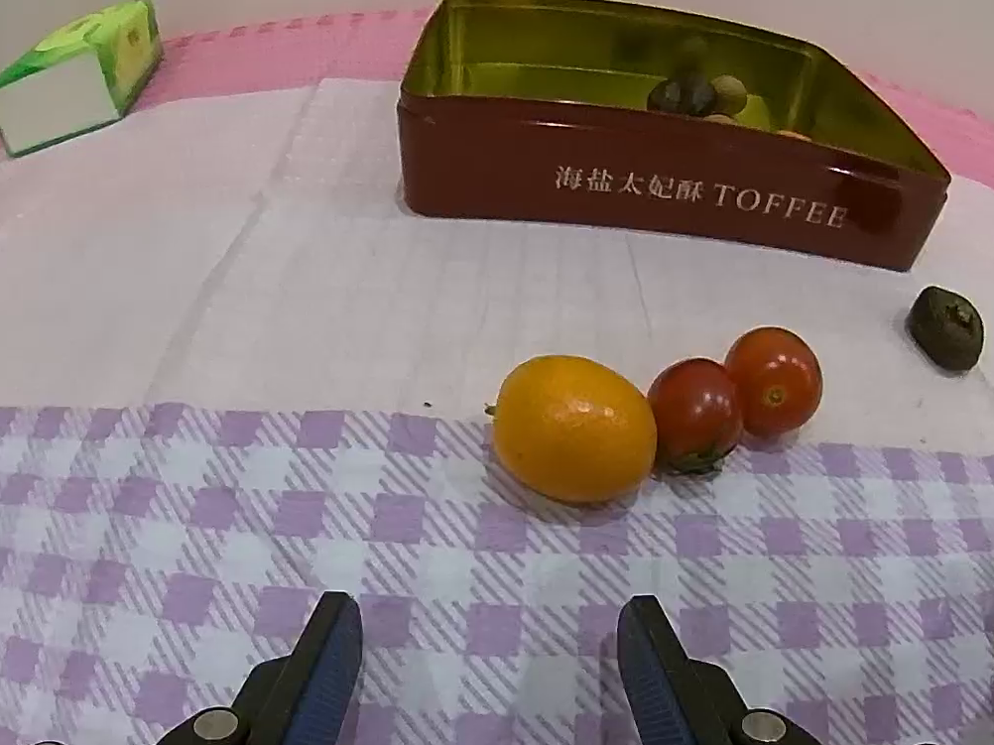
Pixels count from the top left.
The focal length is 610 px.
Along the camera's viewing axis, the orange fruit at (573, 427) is 13.5cm out.
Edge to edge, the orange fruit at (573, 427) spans 3.9cm.
